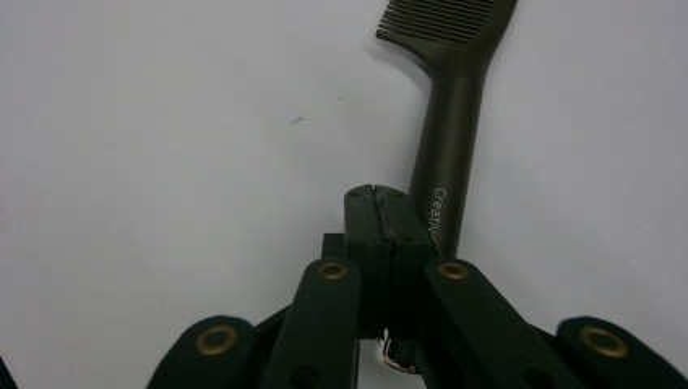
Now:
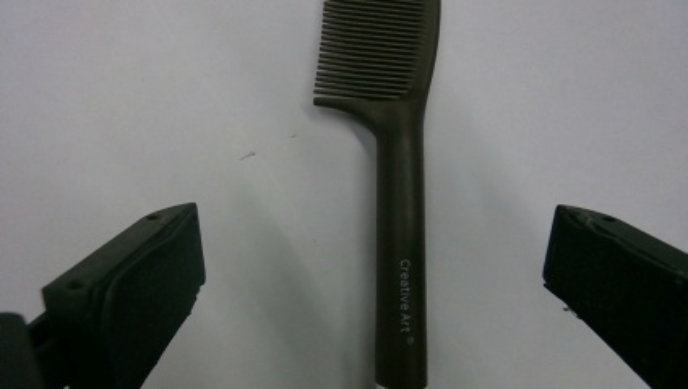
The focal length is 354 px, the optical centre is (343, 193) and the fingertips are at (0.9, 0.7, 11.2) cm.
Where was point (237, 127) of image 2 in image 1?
[283, 94]
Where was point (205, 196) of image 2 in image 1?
[257, 162]
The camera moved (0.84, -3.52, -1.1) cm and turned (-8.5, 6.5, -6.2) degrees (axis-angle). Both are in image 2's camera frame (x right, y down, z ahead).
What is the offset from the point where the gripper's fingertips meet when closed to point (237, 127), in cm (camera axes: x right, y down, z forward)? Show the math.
In image 1: (283, 94)
Lens distortion: small
Corrected for the turn = (283, 94) rotated by (8.5, -6.5, 6.2) degrees = (251, 22)
Parallax in y = 22 - 127 = -105 px
Pixels from centre = 22 - 193 = -171 px
Depth = (focal length · move down - pixels from centre · move ahead) / parallax = (354 · (-3.52) - (-171) · (-1.1)) / (-105) = (-1246.08 - 188.1) / (-105) = -1434.18 / (-105) = 13.7 cm
Right of the camera = (x - centre x) · depth / focal length = (237 - 343) · 13.7 / 354 = -4.1 cm
Down from the camera = (y - centre y) · depth / focal length = (127 - 193) · 13.7 / 354 = -2.6 cm
From the fingertips = (right, down, depth) - fingertips = (-4.1, -2.6, 13.7) - (0.9, 0.7, 11.2) = (-5.0, -3.3, 2.5) cm
Between the fingers? no
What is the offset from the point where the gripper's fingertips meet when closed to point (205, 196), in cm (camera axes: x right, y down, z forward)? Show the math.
In image 1: (257, 162)
Lens distortion: small
Corrected for the turn = (257, 162) rotated by (8.5, -6.5, 6.2) degrees = (217, 94)
Parallax in y = 94 - 196 = -102 px
Pixels from centre = 94 - 193 = -99 px
Depth = (focal length · move down - pixels from centre · move ahead) / parallax = (354 · (-3.52) - (-99) · (-1.1)) / (-102) = (-1246.08 - 108.9) / (-102) = -1354.98 / (-102) = 13.3 cm
Right of the camera = (x - centre x) · depth / focal length = (205 - 343) · 13.3 / 354 = -5.2 cm
Down from the camera = (y - centre y) · depth / focal length = (196 - 193) · 13.3 / 354 = 0.1 cm
From the fingertips = (right, down, depth) - fingertips = (-5.2, 0.1, 13.3) - (0.9, 0.7, 11.2) = (-6.1, -0.6, 2.1) cm
Between the fingers? no
